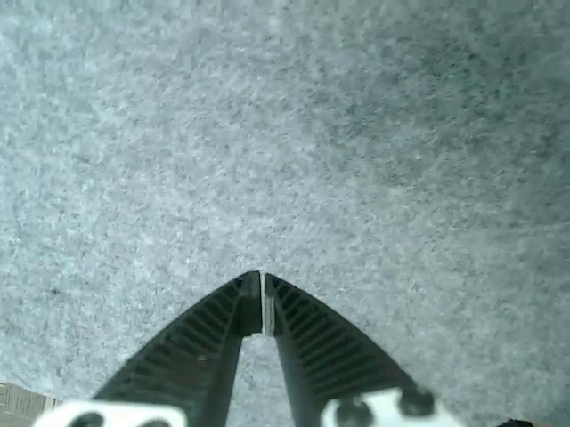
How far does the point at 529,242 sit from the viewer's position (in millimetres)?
201

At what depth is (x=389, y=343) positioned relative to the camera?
225mm

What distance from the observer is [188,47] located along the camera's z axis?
183 millimetres

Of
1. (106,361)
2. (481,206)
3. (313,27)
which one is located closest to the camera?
(313,27)

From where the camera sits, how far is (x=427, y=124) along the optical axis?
0.19 m

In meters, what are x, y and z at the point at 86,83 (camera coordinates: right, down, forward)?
(-0.093, -0.062, 0.190)

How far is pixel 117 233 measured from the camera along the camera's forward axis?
0.21 metres

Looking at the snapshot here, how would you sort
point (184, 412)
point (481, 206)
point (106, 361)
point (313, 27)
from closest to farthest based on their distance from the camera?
point (184, 412)
point (313, 27)
point (481, 206)
point (106, 361)

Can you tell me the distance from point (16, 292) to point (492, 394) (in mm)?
277

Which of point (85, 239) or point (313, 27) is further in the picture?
point (85, 239)

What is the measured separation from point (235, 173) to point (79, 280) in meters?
0.11

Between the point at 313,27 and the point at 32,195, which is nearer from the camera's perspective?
the point at 313,27

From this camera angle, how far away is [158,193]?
20.6 centimetres

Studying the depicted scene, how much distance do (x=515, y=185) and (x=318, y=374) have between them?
6.09 inches

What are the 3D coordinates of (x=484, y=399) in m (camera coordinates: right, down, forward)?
(0.114, 0.106, 0.229)

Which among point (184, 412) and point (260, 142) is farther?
point (260, 142)

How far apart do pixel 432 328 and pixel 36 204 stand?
0.22 m

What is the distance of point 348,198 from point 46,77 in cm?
15.6

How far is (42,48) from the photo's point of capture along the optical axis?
0.19 meters

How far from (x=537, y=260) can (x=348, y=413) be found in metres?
0.17

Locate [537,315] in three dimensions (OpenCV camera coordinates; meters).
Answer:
(0.134, 0.053, 0.213)

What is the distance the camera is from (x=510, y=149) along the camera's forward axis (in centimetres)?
18.7

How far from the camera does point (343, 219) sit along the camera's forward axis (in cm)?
20.3
